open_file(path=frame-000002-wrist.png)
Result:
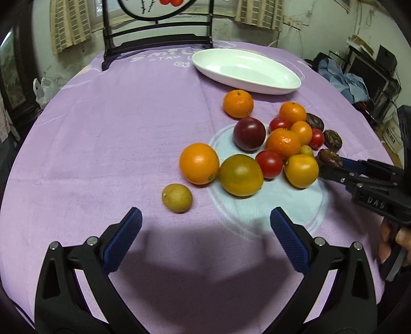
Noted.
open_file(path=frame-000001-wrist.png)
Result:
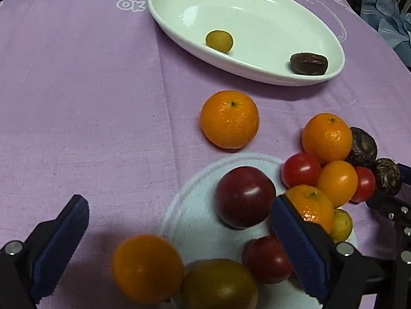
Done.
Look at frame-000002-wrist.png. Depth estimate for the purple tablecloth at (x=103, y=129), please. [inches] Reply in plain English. It's 7.5 inches away.
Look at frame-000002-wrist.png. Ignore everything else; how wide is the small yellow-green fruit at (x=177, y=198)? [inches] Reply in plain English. 1.1 inches wide.
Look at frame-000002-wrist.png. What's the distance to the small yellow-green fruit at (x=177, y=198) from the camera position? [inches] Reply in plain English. The depth is 4.8 inches.
